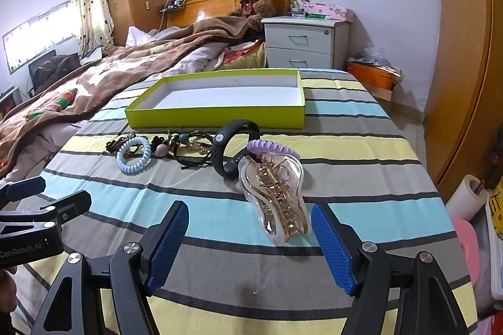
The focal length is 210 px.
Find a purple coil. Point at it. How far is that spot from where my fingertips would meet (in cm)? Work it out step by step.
Where the fingertips would meet: pixel (250, 209), depth: about 12.9 cm
Purple coil: pixel (256, 146), depth: about 18.6 cm
Ahead = object depth - fingertip depth = 18.6 - 12.9 = 5.7 cm
Right of the fingertips: about 0.6 cm
Down from the fingertips: about -4.0 cm
Straight-line distance = sqrt(ahead^2 + right^2 + down^2) = sqrt(5.7^2 + 0.6^2 + (-4.0)^2) = 7.0 cm
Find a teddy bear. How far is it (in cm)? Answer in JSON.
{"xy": [256, 6], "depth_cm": 105.9}
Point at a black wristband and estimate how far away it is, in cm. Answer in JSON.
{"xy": [227, 170], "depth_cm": 21.2}
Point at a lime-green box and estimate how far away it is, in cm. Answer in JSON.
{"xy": [264, 96], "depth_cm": 35.3}
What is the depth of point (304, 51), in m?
0.979
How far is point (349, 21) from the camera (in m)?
1.029
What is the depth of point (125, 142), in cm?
26.0
